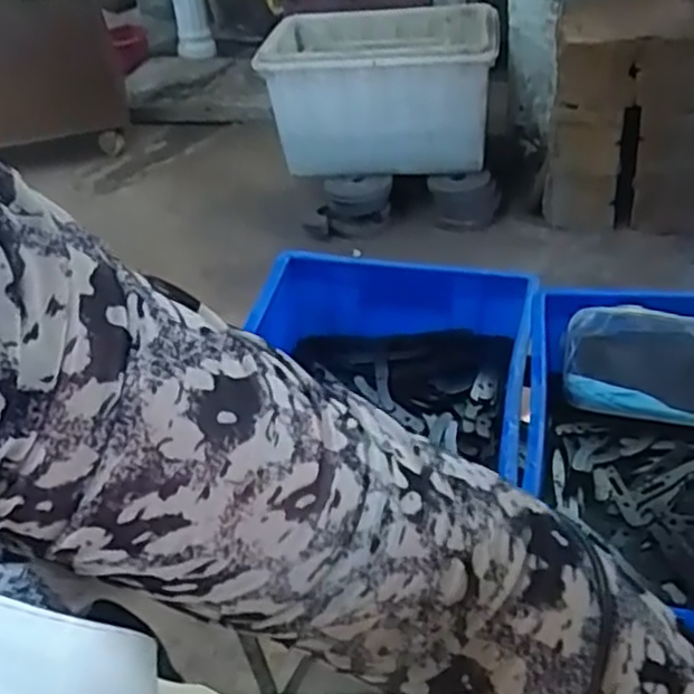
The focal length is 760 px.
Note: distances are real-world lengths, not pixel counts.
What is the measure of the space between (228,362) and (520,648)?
0.462 ft

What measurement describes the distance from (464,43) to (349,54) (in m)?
0.322

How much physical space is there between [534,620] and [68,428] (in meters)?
0.162

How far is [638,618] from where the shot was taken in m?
0.260

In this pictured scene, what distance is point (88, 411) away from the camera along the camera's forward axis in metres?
0.195

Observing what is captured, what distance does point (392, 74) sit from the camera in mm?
2149

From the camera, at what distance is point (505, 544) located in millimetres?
254

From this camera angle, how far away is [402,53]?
215.0cm

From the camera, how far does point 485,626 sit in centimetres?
25.5

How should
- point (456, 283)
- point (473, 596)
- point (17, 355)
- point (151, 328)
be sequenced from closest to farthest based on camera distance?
point (17, 355) → point (151, 328) → point (473, 596) → point (456, 283)

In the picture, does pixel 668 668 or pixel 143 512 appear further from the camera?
pixel 668 668

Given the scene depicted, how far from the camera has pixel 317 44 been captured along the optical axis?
2275 millimetres

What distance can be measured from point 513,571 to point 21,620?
0.149 metres

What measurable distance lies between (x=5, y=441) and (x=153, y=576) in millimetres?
57

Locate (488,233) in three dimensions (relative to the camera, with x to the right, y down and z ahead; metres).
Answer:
(0.456, -0.361, 2.422)

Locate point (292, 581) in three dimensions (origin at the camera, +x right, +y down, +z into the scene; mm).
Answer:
(-16, 70, 224)

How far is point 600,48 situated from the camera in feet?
6.450

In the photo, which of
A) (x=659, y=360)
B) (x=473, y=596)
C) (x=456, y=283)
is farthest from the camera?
(x=456, y=283)

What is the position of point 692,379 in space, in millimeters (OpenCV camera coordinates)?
(354, 33, 749)

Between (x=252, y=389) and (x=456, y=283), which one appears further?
(x=456, y=283)

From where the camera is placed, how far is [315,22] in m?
2.372

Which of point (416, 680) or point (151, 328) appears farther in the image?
point (416, 680)

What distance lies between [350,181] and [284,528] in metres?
2.235
